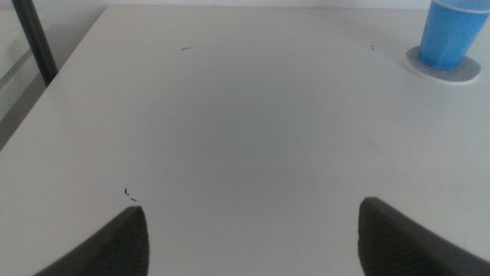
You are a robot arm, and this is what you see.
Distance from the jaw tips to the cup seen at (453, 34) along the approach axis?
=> 0.303 meters forward.
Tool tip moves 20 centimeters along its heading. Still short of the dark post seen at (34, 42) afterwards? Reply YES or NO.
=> YES
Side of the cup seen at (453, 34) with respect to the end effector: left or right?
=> Right!
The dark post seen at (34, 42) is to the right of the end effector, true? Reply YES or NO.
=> NO
